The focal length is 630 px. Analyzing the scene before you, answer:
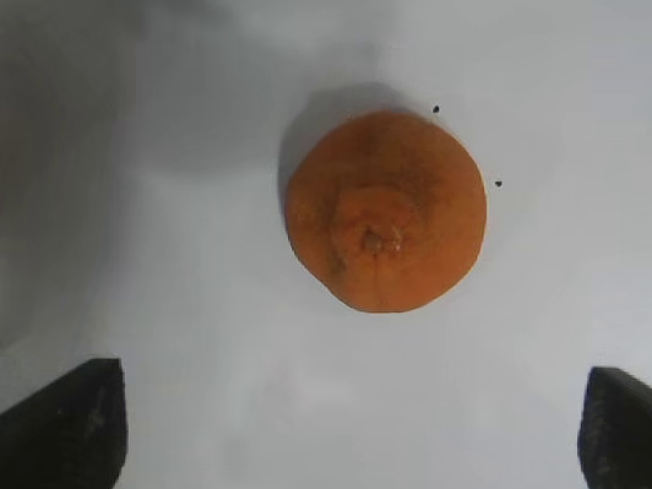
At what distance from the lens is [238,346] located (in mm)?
295

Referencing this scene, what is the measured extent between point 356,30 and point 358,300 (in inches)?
4.67

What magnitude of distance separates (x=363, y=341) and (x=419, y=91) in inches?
4.47

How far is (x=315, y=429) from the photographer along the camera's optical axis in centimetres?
29.4

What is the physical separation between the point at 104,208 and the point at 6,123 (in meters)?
0.061

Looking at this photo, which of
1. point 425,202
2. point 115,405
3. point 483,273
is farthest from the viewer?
point 483,273

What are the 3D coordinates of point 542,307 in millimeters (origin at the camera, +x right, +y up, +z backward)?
(94, -27, -270)

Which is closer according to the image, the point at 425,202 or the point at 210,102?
the point at 425,202

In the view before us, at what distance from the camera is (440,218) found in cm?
22.5

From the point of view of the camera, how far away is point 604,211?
26.1cm

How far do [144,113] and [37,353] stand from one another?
5.03 inches

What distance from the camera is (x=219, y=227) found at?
0.290 metres

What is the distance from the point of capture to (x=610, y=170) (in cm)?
25.9

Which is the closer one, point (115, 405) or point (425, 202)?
point (115, 405)

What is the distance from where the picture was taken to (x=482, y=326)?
27.5cm

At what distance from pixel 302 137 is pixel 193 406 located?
0.449ft

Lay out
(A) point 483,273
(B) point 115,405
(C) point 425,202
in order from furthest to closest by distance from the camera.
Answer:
1. (A) point 483,273
2. (C) point 425,202
3. (B) point 115,405

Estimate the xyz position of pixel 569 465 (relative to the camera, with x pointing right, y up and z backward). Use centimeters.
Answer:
(10.8, -9.8, -27.6)

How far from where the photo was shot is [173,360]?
0.990 ft

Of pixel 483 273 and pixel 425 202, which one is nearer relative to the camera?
pixel 425 202

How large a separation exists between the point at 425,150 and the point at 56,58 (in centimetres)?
17.7

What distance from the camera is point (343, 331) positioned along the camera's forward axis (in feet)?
0.938

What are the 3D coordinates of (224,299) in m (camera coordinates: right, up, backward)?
(-0.047, -0.026, -0.294)
